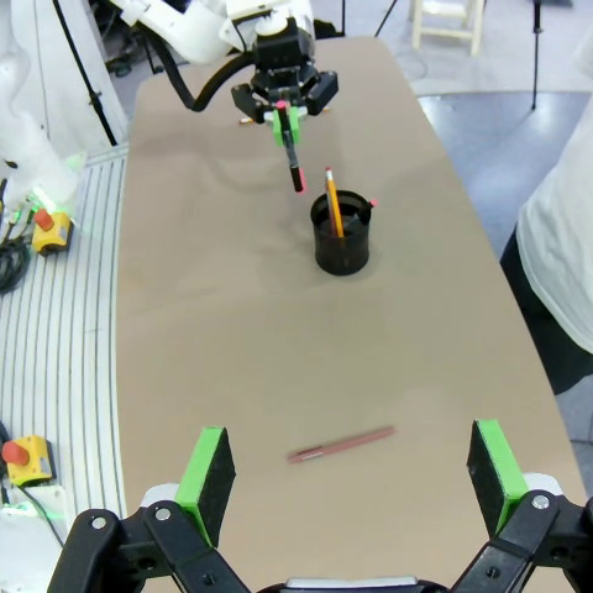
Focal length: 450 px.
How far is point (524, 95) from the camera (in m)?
2.321
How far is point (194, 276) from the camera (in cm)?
66.8
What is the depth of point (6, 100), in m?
0.646
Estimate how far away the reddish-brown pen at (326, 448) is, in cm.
56.9
